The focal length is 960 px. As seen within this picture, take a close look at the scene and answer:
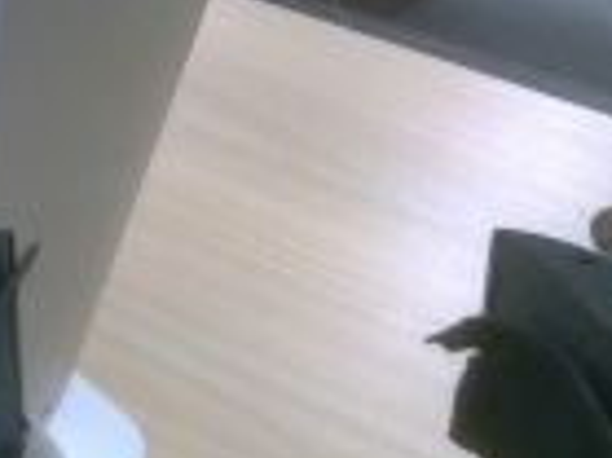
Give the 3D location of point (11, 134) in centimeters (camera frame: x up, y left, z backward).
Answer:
(1.3, 4.1, -12.9)

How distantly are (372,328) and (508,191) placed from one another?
105 mm

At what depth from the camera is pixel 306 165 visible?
1.271ft

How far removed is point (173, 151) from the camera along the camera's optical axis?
0.38 metres

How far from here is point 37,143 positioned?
135mm

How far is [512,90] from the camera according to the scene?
18.08 inches

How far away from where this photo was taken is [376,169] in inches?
15.47

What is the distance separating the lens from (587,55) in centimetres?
191.3

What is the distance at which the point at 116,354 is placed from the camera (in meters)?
0.29

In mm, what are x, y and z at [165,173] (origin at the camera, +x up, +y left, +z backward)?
(21, 56, -369)

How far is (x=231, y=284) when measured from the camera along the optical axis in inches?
12.91

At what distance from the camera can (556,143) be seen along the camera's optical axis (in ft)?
1.41

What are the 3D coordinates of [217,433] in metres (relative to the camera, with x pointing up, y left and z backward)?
(-0.060, 0.026, -0.278)

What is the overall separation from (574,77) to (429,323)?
5.238 ft

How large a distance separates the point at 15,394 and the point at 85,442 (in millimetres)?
173

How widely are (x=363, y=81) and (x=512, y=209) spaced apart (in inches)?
3.90

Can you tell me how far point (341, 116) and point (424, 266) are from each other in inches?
3.79
